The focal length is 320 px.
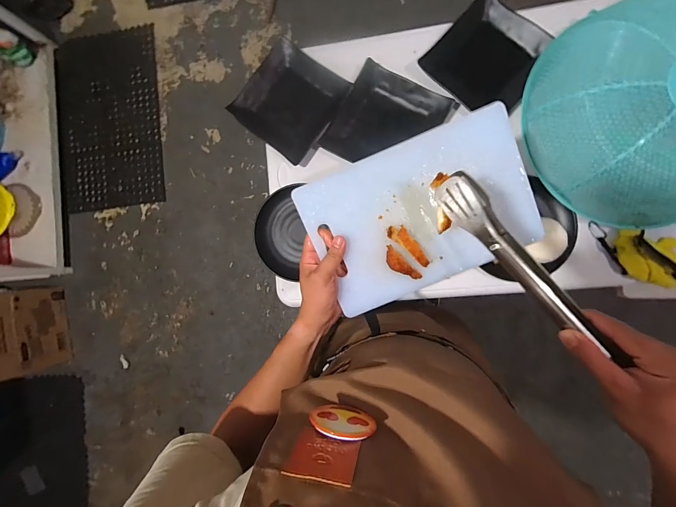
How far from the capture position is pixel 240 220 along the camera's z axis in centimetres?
150.6

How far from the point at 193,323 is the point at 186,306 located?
9.2 cm

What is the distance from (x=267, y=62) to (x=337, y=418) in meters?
0.771

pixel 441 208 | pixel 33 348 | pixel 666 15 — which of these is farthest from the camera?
pixel 33 348

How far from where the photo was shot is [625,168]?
55.2cm

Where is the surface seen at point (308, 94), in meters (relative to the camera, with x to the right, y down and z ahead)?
(-0.069, -0.375, 0.760)

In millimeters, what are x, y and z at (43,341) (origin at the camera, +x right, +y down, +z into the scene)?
(-1313, 391, 1433)

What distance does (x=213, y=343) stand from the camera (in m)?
1.470

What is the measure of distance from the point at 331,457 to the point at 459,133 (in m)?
0.387

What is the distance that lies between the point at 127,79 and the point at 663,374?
2.041 meters

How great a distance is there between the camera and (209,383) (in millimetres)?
1481

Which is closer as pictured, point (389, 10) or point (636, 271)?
point (636, 271)

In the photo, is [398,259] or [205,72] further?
[205,72]

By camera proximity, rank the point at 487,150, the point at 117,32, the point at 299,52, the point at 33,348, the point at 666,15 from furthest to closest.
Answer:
the point at 117,32
the point at 33,348
the point at 299,52
the point at 666,15
the point at 487,150

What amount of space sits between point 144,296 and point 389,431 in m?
1.586

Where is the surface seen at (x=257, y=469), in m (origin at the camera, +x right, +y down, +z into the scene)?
(-0.058, 0.156, 0.233)

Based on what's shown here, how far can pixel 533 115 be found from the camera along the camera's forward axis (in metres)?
0.634

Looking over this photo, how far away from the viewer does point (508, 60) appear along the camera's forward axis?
0.688 metres

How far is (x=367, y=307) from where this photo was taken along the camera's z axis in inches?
17.61

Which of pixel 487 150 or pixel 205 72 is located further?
pixel 205 72

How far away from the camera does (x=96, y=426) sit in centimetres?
154.5

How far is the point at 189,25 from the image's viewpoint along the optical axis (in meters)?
1.505

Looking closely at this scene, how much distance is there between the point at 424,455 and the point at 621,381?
19.4 centimetres
